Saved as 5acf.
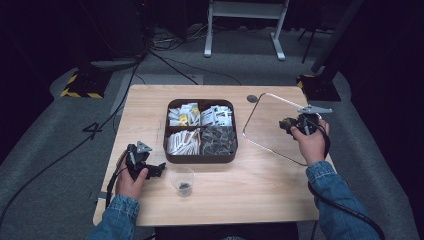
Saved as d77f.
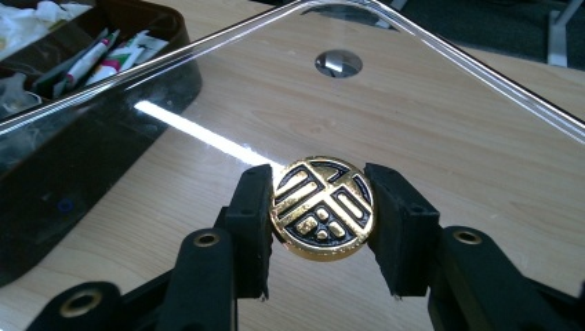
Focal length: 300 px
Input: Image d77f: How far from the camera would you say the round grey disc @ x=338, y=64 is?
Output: approximately 317 millimeters
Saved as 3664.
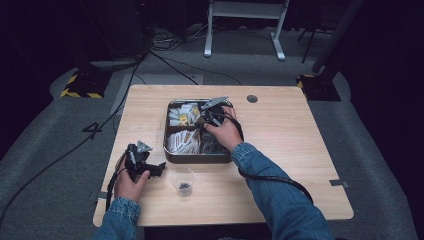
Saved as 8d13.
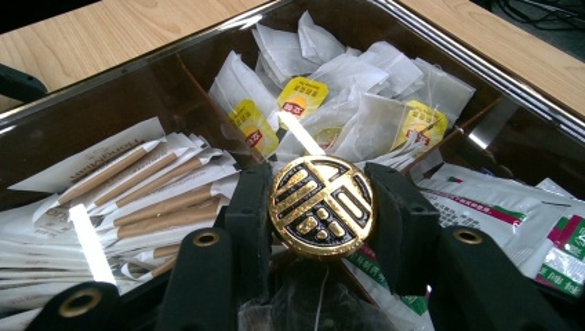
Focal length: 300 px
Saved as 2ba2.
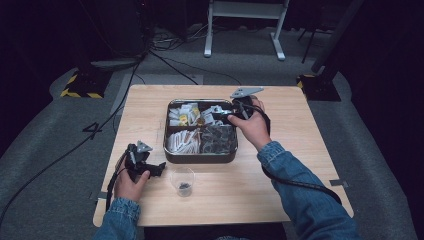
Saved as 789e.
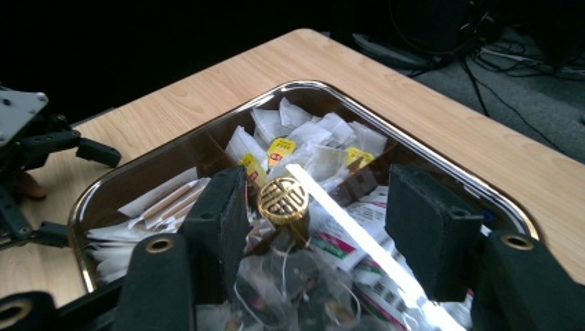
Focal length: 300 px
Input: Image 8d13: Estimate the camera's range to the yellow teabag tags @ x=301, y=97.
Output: approximately 160 millimeters
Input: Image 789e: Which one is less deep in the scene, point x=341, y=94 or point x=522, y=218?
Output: point x=522, y=218
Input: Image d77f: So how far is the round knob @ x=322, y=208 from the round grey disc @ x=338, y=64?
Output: approximately 264 millimeters
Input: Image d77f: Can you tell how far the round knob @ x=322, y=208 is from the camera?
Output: approximately 86 millimeters
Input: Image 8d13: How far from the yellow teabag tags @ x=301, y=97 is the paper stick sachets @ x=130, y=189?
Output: approximately 98 millimeters
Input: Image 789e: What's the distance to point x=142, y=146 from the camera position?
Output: approximately 351 millimeters
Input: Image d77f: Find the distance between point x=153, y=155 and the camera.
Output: approximately 250 millimeters
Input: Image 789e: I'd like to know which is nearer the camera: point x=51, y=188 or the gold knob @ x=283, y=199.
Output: the gold knob @ x=283, y=199
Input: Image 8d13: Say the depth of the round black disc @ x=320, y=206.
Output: approximately 86 millimeters
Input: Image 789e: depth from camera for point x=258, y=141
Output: approximately 294 millimeters
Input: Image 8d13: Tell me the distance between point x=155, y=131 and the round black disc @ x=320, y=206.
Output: approximately 111 millimeters
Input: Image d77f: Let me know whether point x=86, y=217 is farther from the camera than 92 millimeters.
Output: yes
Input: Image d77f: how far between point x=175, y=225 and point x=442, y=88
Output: approximately 269 millimeters
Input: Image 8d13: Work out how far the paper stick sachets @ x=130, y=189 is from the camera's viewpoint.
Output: approximately 145 millimeters
